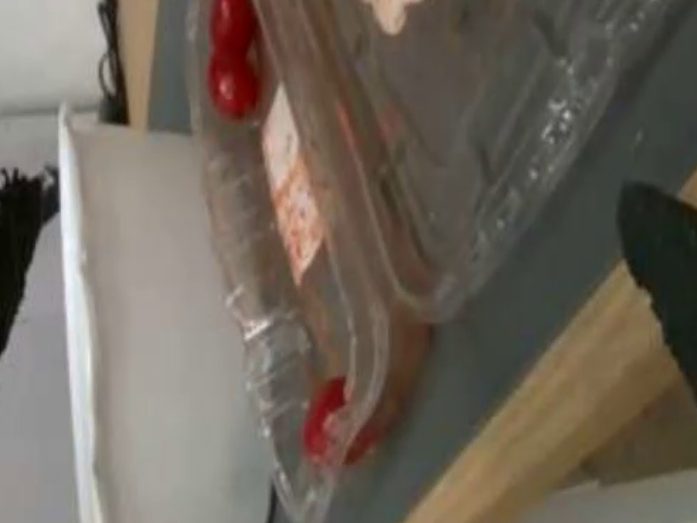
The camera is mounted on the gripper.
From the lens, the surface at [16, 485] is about 1019 millimeters away.
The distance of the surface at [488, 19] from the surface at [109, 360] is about 198 millimeters.
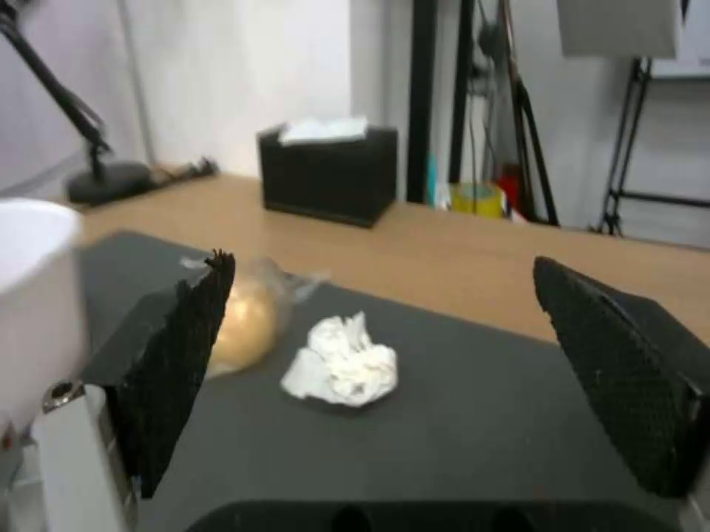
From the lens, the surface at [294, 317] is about 373 millimeters away.
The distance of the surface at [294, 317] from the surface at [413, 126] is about 489 millimeters.
